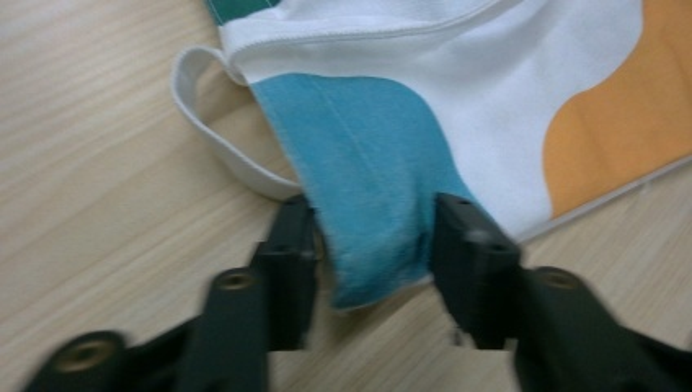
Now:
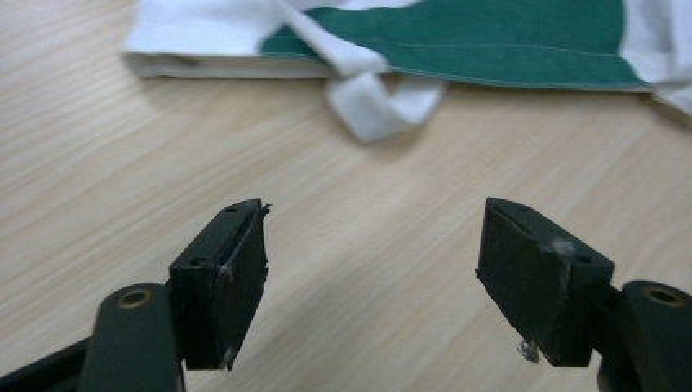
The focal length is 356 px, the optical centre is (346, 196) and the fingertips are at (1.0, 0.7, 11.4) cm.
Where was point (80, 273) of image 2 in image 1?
[75, 321]
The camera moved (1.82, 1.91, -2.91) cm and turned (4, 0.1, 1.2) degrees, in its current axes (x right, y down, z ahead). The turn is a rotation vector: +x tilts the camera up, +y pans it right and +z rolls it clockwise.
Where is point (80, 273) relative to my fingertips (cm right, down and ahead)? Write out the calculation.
Match in image 1: (75, 321)
Lens distortion: small
With the camera's turn undone = (75, 321) rotated by (-4, -0.1, -1.2) degrees = (69, 356)
Shift in y = 356 - 273 = 83 px
Pixels from centre = 356 - 196 = 160 px
Depth = (focal length * move down - pixels from centre * move ahead) / shift = (356 * 1.91 - 160 * (-2.91)) / 83 = (679.96 - (-465.6)) / 83 = 1145.56 / 83 = 13.8 cm
Right of the camera = (x - centre x) * depth / focal length = (80 - 346) * 13.8 / 356 = -10.3 cm
Down from the camera = (y - centre y) * depth / focal length = (273 - 196) * 13.8 / 356 = 3.0 cm
From the fingertips = (right, down, depth) - fingertips = (-10.3, 3.0, 13.8) - (1.0, 0.7, 11.4) = (-11.3, 2.3, 2.4) cm
If I closed now, would that point be between the fingertips? no
